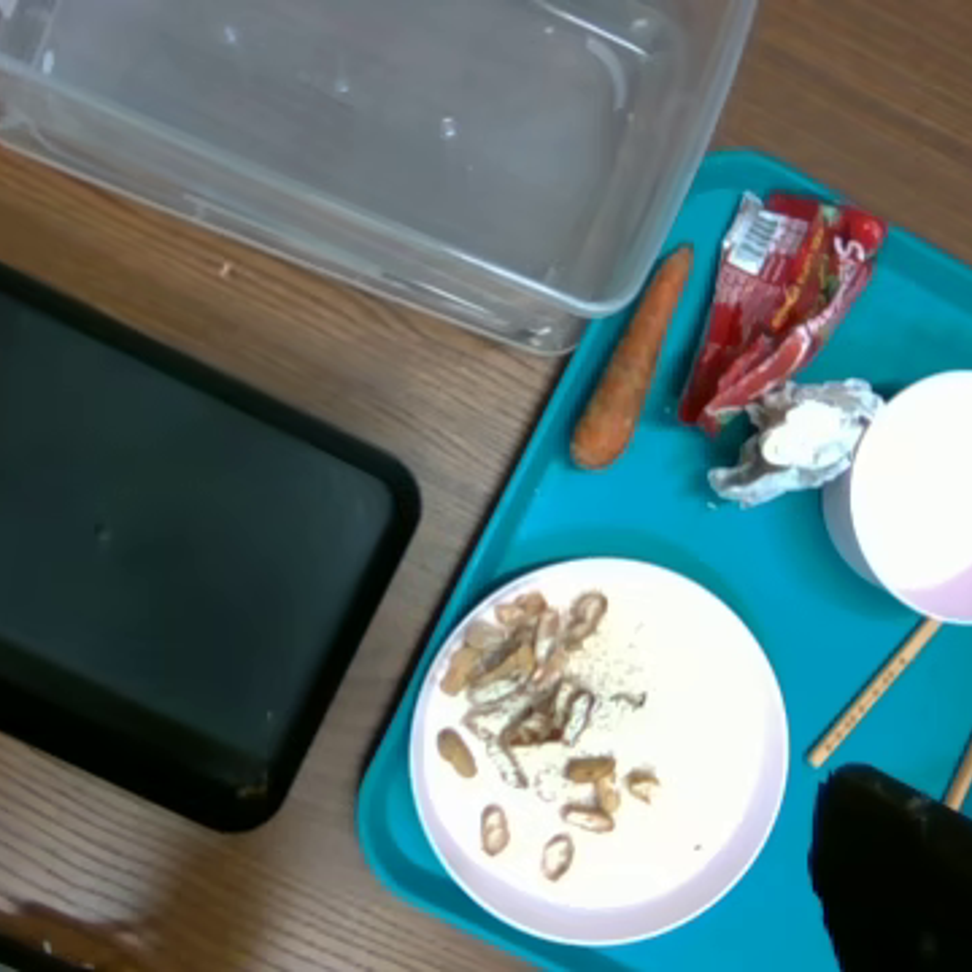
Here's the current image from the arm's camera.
To reach the plate at (657, 868) from the image centre, should the gripper move away from or towards the image's left edge?
=> away from
On a round trip from its current spot to the red wrapper and back, does the gripper's outbound leg head left in the camera view?
=> no
If I flick the red wrapper sideways toward whichever left-or-right border of the image is farthest, does it go right or left?
=> left
